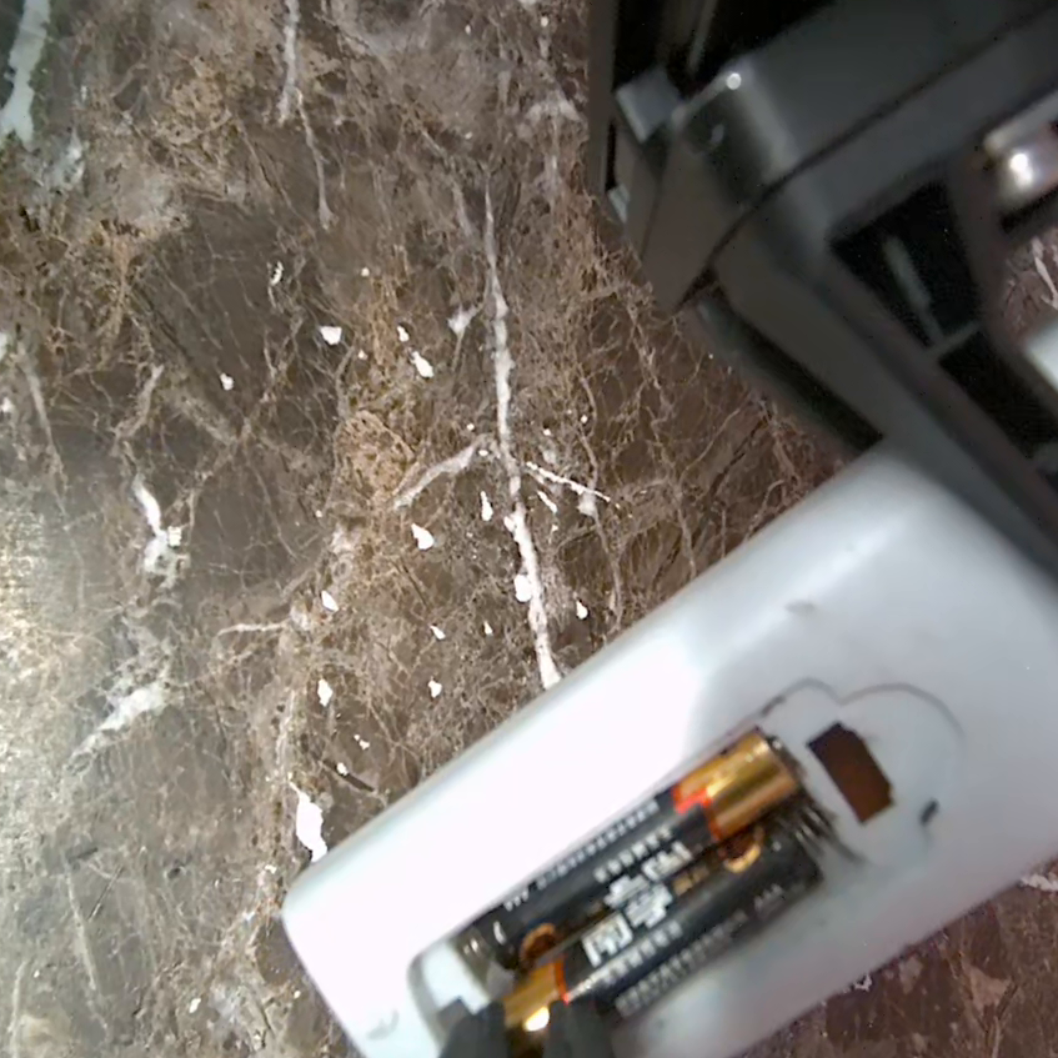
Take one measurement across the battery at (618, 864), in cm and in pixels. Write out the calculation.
Actual span ≈ 4.0 cm
Endpoints: (491, 948), (783, 757)
Span in the image = √((783 - 491)² + (948 - 757)²) = 349 px
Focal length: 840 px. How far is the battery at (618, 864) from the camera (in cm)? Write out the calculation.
Distance from the camera = focal length · actual span / span in the image = 840 · 4.0 / 349 = 9.6 cm
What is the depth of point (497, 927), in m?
0.100
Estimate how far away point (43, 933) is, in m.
0.231
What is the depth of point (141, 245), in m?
0.268
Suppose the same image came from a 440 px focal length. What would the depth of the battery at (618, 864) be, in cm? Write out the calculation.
Distance from the camera = focal length · actual span / span in the image = 440 · 4.0 / 349 = 5.0 cm
